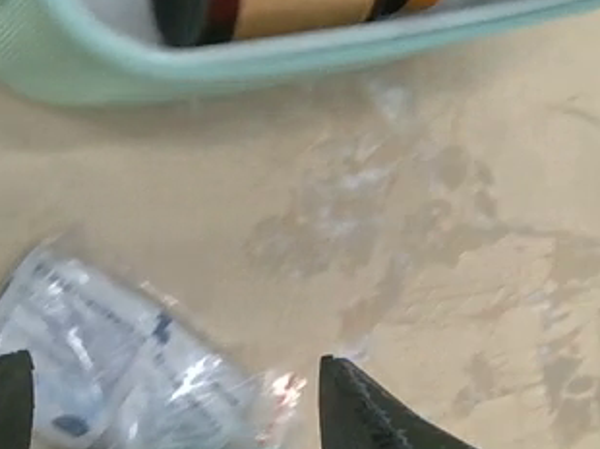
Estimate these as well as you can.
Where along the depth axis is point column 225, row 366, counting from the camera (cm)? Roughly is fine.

The depth is 26 cm.

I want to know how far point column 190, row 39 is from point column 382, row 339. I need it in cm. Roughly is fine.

roughly 15 cm

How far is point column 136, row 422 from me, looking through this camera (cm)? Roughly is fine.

That's 23 cm.

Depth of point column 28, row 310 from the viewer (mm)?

Estimated at 220 mm.

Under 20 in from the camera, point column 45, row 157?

yes

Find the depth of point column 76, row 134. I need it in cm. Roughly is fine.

About 24 cm from the camera.

